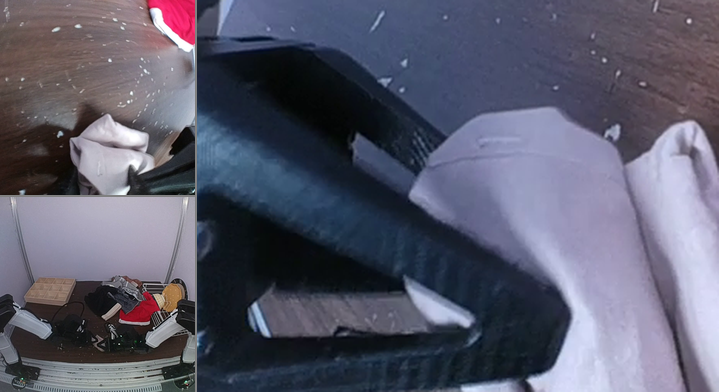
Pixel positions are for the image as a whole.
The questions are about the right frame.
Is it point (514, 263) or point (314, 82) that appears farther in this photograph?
point (314, 82)

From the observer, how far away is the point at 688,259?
0.273ft

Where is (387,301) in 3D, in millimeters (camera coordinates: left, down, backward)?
(25, 37, -179)

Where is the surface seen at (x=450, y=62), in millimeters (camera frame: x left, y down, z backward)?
(3, -46, -176)

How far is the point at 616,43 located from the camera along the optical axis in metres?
0.125

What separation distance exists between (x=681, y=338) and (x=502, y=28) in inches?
4.40

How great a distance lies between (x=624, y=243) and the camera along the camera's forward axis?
3.58 inches

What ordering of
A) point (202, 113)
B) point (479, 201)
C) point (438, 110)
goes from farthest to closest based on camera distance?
point (438, 110) > point (479, 201) > point (202, 113)

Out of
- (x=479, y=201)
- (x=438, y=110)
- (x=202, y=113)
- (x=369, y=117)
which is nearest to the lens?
(x=202, y=113)

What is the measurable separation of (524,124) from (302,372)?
6.3 cm

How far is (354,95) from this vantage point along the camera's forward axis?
0.116 m

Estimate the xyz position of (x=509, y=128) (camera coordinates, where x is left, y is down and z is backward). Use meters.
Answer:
(-0.010, -0.013, -0.099)

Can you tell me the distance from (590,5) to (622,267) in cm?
8.1

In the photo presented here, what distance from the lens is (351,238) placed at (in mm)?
80

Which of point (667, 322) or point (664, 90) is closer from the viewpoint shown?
point (667, 322)

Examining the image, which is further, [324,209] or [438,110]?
[438,110]

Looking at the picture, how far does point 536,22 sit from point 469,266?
93 mm

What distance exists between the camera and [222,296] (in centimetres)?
8.8

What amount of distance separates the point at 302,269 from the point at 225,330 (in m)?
0.033

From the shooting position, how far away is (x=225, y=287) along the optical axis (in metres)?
0.088

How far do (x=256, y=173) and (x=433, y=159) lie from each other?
36 millimetres

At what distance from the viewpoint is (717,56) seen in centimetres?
10.3

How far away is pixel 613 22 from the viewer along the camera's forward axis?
0.417 feet
